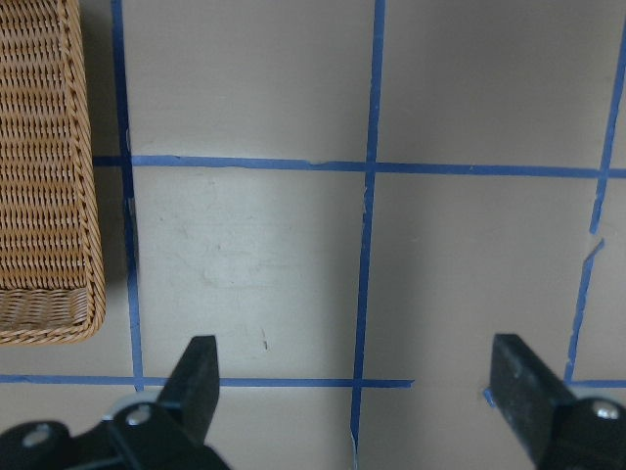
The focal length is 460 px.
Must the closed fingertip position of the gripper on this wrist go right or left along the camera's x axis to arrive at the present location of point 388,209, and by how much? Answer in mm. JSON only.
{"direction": "right", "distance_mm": 57}

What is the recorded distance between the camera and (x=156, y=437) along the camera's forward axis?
91 mm

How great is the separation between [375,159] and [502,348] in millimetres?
335

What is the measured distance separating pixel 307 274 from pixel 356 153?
0.134 meters

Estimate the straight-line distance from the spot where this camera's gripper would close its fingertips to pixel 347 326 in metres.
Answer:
0.338

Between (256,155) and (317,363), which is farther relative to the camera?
(317,363)

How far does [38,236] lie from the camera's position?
44.0cm

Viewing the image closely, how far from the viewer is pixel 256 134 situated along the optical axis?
443 millimetres

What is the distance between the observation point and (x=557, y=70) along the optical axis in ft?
1.447

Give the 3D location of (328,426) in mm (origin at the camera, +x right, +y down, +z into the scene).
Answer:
(8, 218, 518)

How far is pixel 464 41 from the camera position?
432 mm

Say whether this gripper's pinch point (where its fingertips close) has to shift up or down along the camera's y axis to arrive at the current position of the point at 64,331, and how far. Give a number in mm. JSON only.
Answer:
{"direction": "down", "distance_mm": 48}

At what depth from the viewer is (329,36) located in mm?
426

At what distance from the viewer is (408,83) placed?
43.8 centimetres

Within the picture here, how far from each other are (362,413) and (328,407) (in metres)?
0.040

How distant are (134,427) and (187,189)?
0.378 m

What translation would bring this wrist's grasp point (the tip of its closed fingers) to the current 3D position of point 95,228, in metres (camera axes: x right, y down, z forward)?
(-0.206, -0.043, 0.235)

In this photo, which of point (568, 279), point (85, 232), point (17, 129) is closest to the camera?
point (85, 232)

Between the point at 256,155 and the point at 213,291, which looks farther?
the point at 213,291

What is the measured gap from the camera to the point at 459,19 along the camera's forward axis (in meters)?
0.427

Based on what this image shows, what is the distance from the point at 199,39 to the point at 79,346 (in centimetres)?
33.7

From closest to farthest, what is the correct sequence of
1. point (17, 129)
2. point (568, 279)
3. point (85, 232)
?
point (85, 232), point (17, 129), point (568, 279)

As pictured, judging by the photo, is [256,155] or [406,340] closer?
[256,155]

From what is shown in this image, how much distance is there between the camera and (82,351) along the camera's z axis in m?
0.485

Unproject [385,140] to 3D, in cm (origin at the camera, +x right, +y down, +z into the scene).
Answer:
(6.4, -9.1, 44.9)

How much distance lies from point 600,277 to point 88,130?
0.522 meters

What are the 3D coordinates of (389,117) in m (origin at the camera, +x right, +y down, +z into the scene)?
(0.067, -0.113, 0.444)
